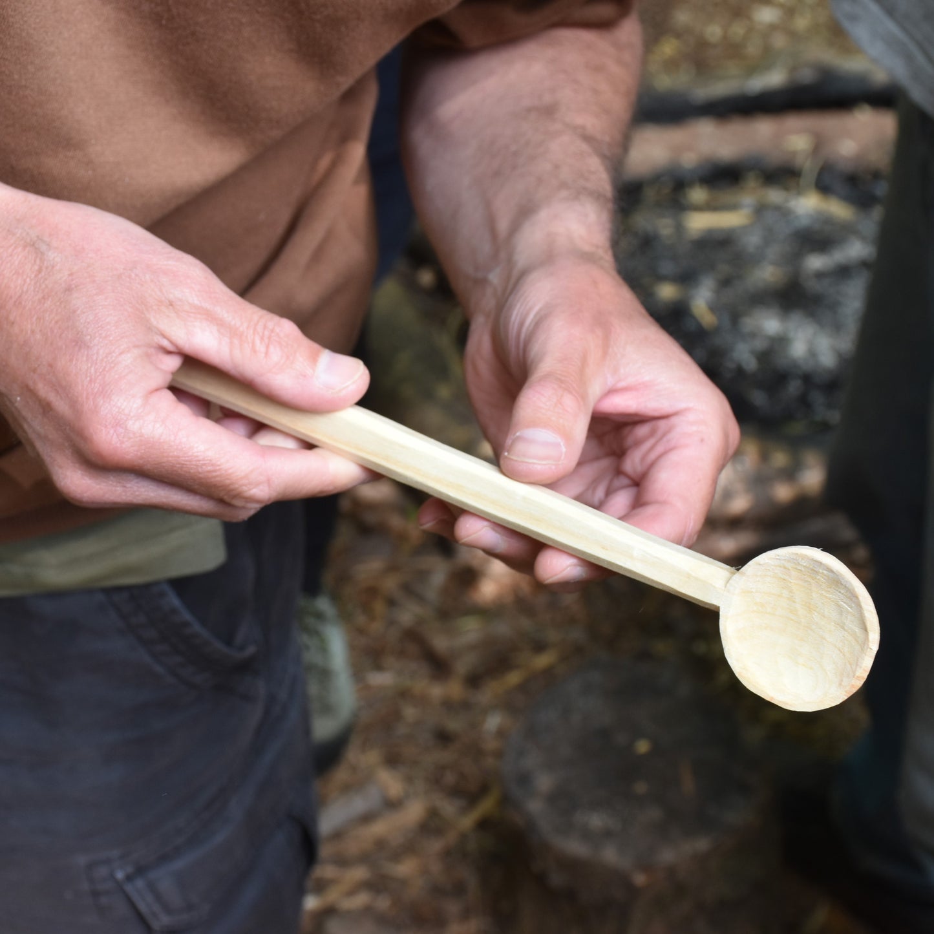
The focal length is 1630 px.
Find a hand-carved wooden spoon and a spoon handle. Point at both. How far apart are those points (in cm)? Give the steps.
Hand-carved wooden spoon: pixel (755, 602), depth ~ 50.0 cm
Spoon handle: pixel (476, 486), depth ~ 50.7 cm
Offset in the image plane ~ 9.3 cm
Depth offset = 50.7 - 50.0 = 0.7 cm
Straight-line distance = sqrt(offset in the image plane**2 + depth offset**2) = sqrt(9.3**2 + 0.7**2) = 9.3 cm
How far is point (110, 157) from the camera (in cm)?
52.8
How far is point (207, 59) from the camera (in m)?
0.535
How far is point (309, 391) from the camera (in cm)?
50.0
